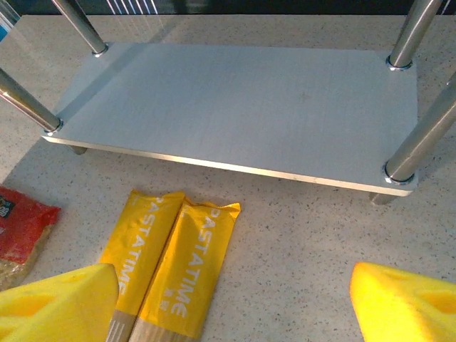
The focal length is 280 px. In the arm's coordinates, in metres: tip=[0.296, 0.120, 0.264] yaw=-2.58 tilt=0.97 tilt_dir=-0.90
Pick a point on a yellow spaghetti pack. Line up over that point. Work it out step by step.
Yellow spaghetti pack: at (138, 239)
Spot straight below the gripper: (269, 310)
Gap right in the image ≈ -0.154 m
Gap up in the image ≈ 0.080 m
Image right, in the arm's axes = (cos(yaw), sin(yaw)) = (cos(-2.58), sin(-2.58)) = (-0.846, -0.533)
Image up, in the arm's axes = (-sin(yaw), cos(yaw)) = (0.533, -0.846)
Move = gap right · image right + gap up · image up = -0.154 · (-0.846, -0.533) + 0.080 · (0.533, -0.846) = (0.173, 0.014) m
New position = tip + move = (0.296, 0.120) + (0.173, 0.014) = (0.469, 0.134) m
Distance to move = √(0.173² + 0.014²) = 0.174 m
Already lined up (within 0.02 m)? 0.174 ≥ 0.02, so no
